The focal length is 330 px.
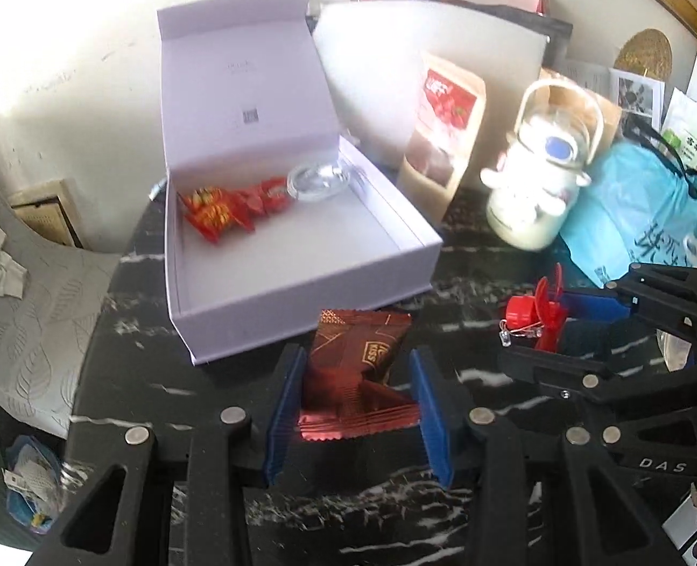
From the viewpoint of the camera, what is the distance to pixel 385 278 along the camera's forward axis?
26.7 centimetres

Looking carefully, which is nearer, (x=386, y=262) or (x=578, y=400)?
(x=578, y=400)

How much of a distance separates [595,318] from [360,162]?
0.298 meters

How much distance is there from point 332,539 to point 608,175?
16.35 inches

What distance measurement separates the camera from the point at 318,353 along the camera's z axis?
12.2 cm

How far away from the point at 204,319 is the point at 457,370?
197 millimetres

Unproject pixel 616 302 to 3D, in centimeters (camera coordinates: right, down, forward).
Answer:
(14.4, 1.3, 13.4)

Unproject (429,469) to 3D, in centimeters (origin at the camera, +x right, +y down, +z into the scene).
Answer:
(5.5, 13.1, 19.9)

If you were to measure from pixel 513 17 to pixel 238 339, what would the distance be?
1.814ft

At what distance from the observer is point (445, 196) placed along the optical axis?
33.7 centimetres

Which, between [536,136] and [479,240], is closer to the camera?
[536,136]

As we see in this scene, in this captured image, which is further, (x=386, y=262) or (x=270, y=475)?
(x=386, y=262)

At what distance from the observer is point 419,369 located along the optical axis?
104mm

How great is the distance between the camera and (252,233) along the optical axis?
0.340 m

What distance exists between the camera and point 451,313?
0.951ft

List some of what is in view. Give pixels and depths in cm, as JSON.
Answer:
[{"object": "dark red snack packet", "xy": [359, 374], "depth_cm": 11.2}, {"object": "open pale lilac box", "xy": [316, 294], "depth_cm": 24.3}, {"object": "kraft snack pouch", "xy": [444, 132], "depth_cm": 30.1}]

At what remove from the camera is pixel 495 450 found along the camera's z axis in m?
0.064

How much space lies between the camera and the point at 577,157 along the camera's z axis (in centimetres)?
24.7
